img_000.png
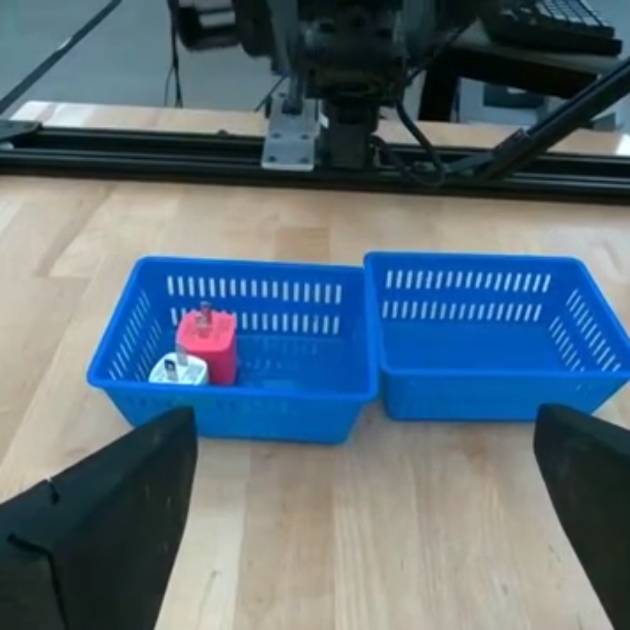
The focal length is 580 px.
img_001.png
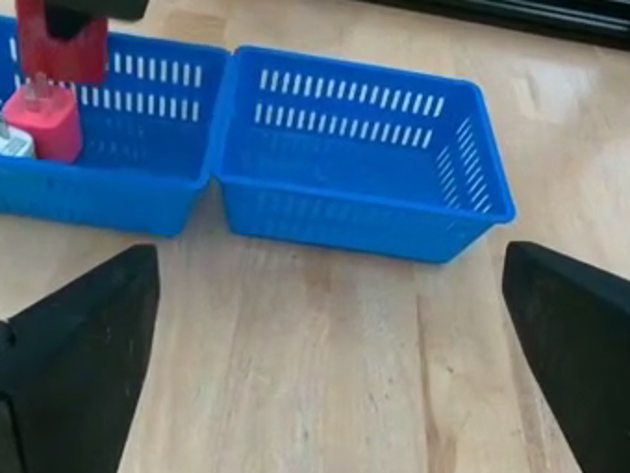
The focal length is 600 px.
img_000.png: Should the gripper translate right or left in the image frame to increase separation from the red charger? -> right
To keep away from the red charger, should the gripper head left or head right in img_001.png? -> right
